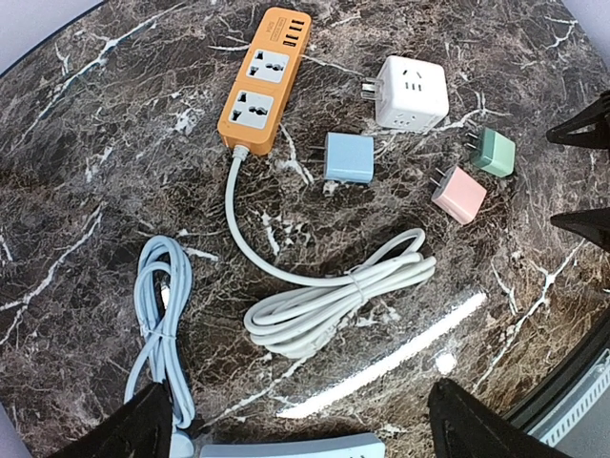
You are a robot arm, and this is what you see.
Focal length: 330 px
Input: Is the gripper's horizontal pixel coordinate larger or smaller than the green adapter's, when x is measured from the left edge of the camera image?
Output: Smaller
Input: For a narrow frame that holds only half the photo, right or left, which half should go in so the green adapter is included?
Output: Right
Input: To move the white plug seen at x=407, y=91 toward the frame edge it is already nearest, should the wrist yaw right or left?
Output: Left
